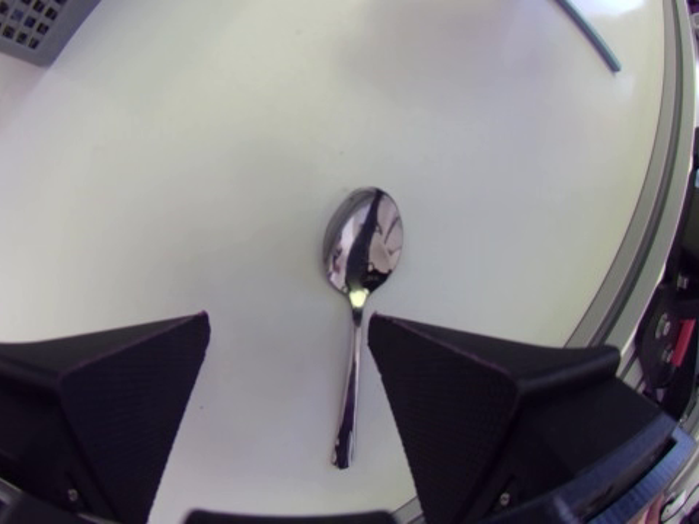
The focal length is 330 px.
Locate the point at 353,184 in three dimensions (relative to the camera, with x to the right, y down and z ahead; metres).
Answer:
(0.002, -0.028, 0.117)

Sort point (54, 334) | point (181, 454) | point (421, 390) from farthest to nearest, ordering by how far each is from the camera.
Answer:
point (181, 454)
point (54, 334)
point (421, 390)

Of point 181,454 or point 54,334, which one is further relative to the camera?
point 181,454

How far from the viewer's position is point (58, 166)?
0.301ft

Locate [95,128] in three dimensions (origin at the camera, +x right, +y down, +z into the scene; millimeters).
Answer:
(-97, -52, 92)

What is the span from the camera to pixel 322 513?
16.1 cm

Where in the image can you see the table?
(201,160)

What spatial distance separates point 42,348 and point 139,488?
0.039 meters

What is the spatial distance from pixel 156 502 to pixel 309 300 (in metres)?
0.174

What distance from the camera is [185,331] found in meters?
0.082

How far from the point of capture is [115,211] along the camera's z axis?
10.2 centimetres

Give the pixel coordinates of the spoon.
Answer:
(358, 277)

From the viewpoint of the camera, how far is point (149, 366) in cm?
6.1

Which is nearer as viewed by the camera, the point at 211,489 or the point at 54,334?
the point at 54,334

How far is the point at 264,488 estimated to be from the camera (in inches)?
5.80

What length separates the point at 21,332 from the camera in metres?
0.103

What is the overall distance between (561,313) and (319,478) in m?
0.155

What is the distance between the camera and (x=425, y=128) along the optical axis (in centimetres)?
11.7

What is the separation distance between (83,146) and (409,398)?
145 mm
